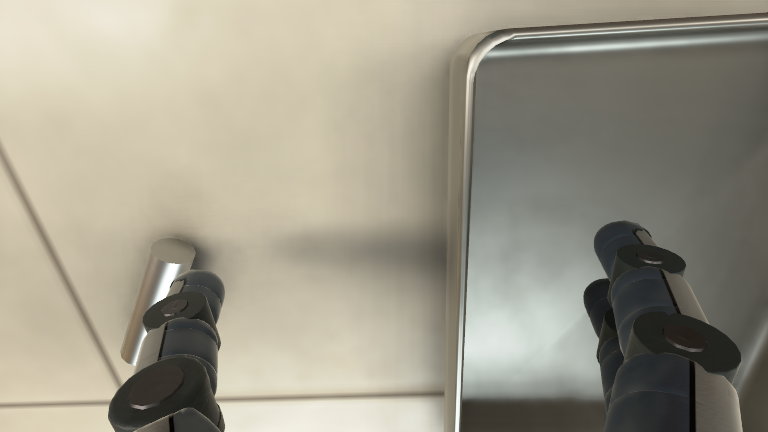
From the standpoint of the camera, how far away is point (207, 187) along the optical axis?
14.5cm

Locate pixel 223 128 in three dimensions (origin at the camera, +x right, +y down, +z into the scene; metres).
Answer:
(-0.058, -0.032, 0.136)

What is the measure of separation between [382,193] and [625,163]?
8.8cm

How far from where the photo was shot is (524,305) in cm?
16.0

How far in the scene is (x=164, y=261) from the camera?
0.141m

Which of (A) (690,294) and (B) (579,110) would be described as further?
(B) (579,110)

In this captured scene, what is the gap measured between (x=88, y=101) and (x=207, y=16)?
0.181 ft

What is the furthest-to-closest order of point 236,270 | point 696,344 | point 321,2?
point 236,270
point 321,2
point 696,344

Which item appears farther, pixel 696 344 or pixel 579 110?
pixel 579 110

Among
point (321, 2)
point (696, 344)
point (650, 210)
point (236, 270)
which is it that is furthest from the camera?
point (236, 270)

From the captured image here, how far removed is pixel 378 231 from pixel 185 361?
85mm

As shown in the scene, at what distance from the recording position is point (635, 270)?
8.4 centimetres

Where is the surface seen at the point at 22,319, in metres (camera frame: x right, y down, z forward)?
(-0.171, 0.049, 0.176)

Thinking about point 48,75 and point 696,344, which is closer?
point 696,344

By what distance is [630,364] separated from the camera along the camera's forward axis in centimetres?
6.3

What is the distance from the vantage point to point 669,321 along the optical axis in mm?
68

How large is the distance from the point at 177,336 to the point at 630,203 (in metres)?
0.153

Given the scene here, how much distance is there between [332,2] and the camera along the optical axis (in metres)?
0.118

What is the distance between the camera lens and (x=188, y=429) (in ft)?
0.213

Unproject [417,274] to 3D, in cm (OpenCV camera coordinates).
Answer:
(1.4, 2.5, 15.9)

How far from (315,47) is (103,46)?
71mm

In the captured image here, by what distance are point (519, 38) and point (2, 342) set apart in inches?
10.24

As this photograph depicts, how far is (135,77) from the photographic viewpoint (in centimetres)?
12.9
